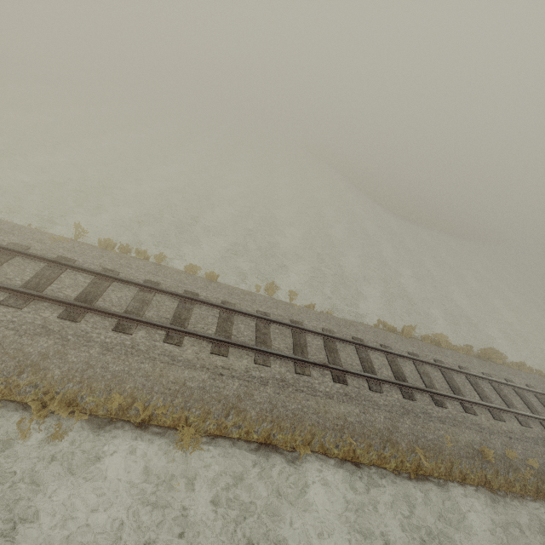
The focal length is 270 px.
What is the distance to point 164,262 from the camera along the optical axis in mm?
12500

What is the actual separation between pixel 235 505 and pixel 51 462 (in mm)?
4177

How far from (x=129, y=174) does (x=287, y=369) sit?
1756 cm

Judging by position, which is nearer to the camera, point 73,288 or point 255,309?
point 73,288

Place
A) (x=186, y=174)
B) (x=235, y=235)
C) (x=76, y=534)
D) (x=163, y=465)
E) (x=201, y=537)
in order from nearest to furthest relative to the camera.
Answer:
(x=76, y=534)
(x=201, y=537)
(x=163, y=465)
(x=235, y=235)
(x=186, y=174)

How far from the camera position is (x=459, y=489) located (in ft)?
28.5

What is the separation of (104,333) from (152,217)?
932 cm

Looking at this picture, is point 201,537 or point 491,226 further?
point 491,226

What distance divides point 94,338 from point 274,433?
560cm

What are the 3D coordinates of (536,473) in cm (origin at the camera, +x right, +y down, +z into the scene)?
(937, 713, 969)

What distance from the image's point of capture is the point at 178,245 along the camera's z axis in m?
14.0

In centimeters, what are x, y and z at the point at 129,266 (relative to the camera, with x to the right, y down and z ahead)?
(-539, -21, 1030)

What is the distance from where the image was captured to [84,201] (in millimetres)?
14383

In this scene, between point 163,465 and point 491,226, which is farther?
point 491,226

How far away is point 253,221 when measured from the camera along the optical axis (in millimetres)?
19766

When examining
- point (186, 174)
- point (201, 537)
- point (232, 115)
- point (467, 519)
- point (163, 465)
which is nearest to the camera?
point (201, 537)

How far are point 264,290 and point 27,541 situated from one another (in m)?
10.3

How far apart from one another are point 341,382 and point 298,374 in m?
1.56

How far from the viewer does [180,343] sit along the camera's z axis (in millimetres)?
8188

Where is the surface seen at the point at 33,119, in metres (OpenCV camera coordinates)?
(-18.26, -11.68, 20.83)

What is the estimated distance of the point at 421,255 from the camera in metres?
28.3

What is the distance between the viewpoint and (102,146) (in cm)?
2152
